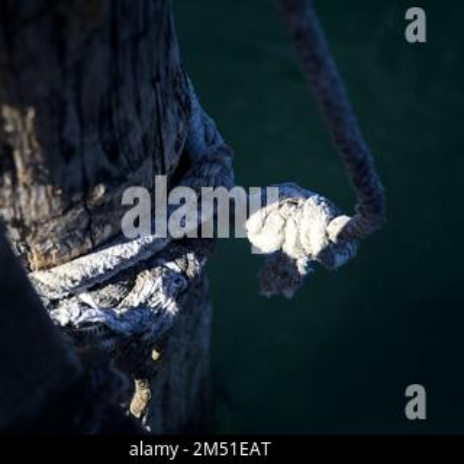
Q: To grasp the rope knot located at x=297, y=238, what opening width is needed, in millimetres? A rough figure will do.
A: 87 millimetres
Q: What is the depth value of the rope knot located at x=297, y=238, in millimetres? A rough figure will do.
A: 1106 millimetres
